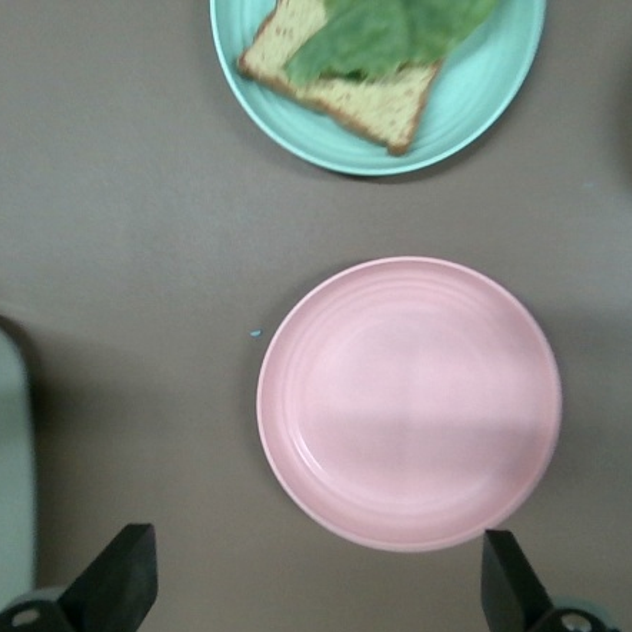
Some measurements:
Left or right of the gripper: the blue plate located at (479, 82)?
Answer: right
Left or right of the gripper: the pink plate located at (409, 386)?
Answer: right
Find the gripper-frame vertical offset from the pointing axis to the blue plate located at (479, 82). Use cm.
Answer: up by 21.4
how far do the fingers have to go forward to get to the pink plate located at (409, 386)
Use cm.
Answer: 22.5
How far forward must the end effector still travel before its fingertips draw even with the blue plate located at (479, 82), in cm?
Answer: 20.3
